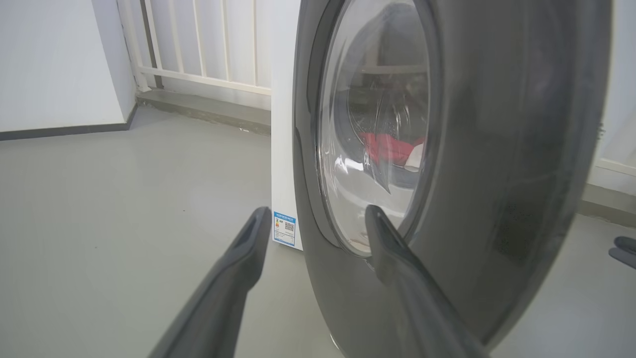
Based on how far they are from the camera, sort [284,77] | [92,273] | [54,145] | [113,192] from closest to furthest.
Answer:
[284,77], [92,273], [113,192], [54,145]

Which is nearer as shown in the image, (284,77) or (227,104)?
(284,77)

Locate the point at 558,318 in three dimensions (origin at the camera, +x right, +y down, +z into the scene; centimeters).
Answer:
(65.1, 34.8, 61.6)

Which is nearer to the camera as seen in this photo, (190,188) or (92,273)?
(92,273)

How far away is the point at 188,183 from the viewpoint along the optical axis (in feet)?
3.25

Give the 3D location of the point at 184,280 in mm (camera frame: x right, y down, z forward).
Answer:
(-353, 237, 629)

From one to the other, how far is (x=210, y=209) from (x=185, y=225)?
0.344 feet

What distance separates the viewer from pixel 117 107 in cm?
119.5

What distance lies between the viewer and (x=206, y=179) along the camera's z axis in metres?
1.02

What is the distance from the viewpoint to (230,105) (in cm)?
150.1

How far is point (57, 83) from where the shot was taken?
3.470 feet

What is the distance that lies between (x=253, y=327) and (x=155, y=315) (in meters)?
0.23

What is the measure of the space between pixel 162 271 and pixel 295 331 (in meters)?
0.40

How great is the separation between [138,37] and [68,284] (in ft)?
4.51

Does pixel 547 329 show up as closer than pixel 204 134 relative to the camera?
Yes

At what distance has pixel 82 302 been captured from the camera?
0.55 meters

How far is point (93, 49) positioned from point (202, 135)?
59.1 cm

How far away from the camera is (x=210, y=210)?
86.8cm

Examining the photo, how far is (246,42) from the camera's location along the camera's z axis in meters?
1.23

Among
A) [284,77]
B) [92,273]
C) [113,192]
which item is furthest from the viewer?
[113,192]

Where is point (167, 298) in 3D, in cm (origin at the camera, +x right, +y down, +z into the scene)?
(-36.9, 26.6, 58.1)

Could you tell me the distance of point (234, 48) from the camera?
126.5 centimetres

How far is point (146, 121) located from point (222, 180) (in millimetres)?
867
